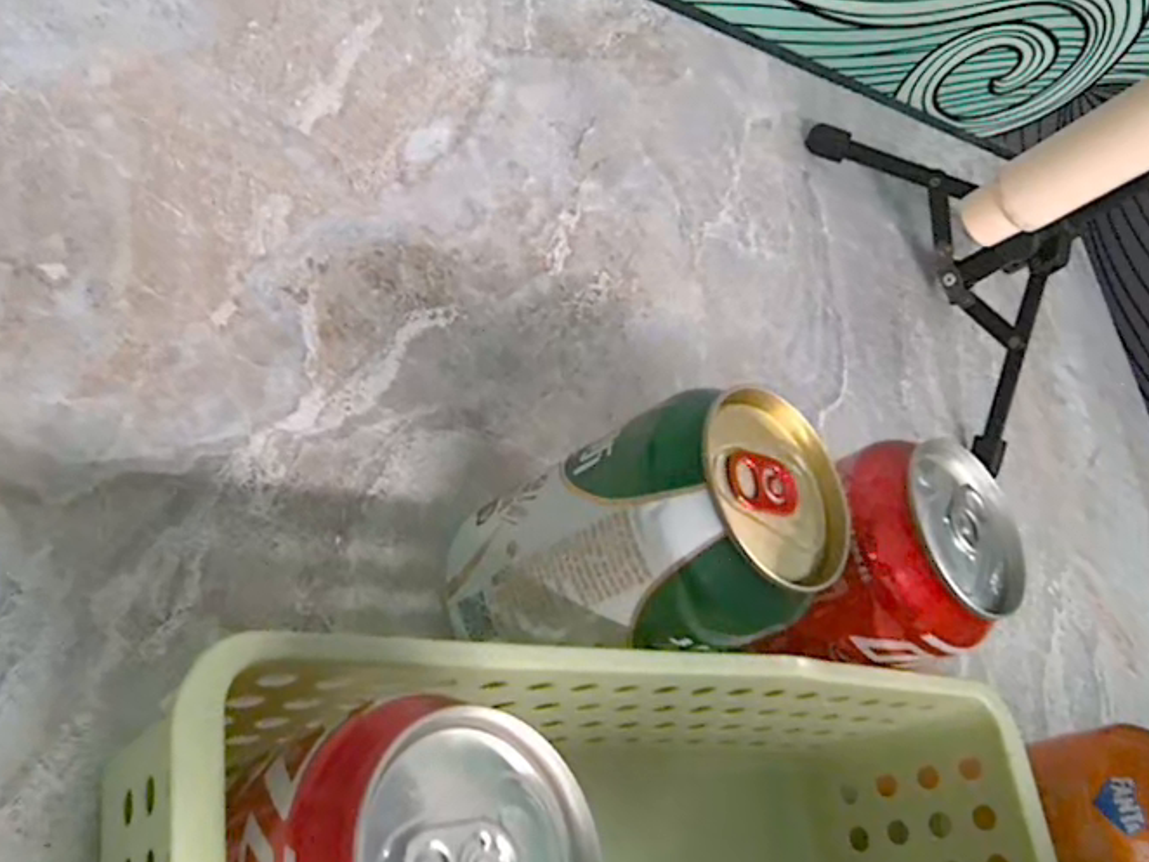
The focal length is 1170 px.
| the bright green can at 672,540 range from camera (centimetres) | 30 |
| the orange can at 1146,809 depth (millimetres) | 361 |
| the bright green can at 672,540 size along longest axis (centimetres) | 11 |
